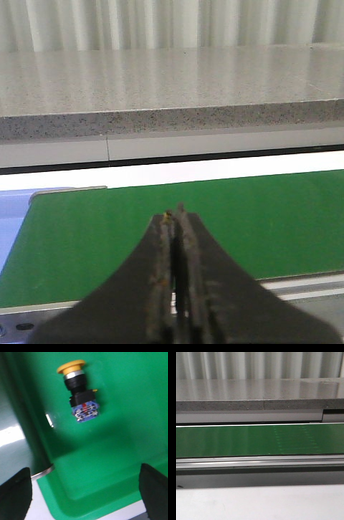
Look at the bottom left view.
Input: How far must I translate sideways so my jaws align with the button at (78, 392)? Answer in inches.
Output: 0.4 in to the left.
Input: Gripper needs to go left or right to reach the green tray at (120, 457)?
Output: Right.
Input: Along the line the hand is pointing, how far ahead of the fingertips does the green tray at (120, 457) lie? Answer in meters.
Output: 0.136 m.
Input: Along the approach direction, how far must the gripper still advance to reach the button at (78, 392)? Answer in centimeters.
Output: 13.1 cm.
